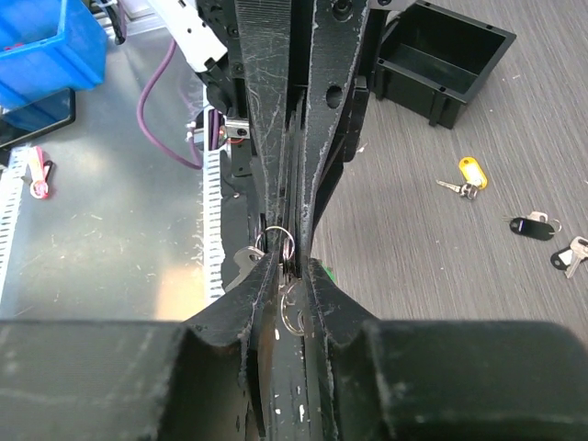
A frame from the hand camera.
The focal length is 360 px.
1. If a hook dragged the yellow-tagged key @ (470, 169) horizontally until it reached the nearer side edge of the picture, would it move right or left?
right
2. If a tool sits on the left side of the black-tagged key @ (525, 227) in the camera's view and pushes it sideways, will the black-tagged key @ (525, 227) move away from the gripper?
yes
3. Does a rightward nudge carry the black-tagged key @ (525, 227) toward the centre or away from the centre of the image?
away from the centre
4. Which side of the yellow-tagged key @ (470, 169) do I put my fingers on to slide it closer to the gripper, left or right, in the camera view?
right
